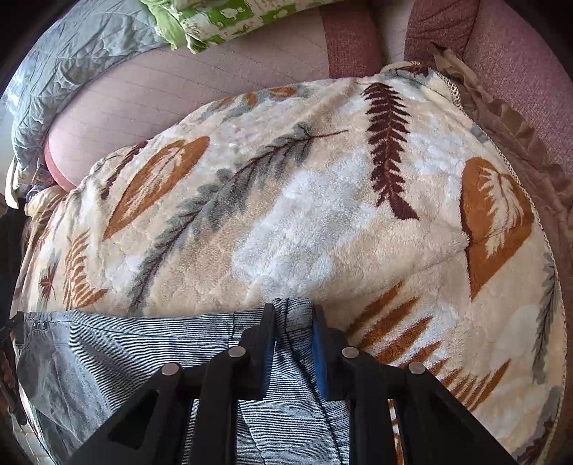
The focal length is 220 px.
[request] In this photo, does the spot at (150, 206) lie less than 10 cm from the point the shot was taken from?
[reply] Nope
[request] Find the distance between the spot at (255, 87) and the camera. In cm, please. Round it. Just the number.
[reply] 26
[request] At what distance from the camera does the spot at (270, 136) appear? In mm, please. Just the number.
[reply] 198
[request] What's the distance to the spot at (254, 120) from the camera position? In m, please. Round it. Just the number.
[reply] 0.22
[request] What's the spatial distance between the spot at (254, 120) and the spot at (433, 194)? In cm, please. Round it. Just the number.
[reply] 20
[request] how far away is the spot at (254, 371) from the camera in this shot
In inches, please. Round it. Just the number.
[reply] 3
